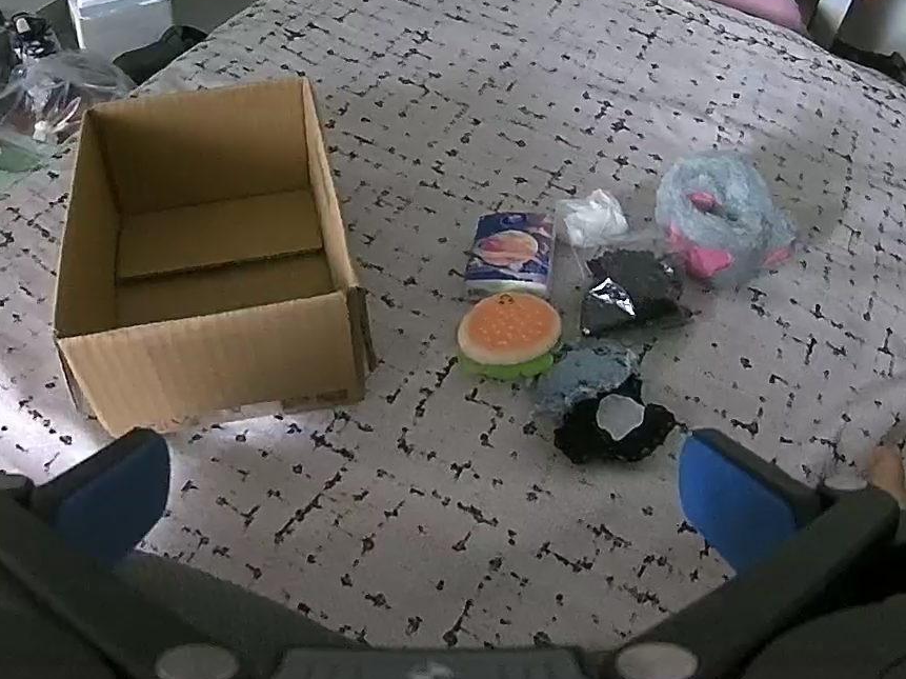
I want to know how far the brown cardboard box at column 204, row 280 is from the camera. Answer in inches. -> Roughly 19 inches from the viewpoint.
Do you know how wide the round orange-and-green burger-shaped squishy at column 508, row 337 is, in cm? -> Close to 6 centimeters.
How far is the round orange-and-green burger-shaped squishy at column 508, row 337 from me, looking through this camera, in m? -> Close to 0.43 meters.
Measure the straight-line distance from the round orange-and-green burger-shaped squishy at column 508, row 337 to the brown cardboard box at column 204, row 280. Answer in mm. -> roughly 198 millimeters
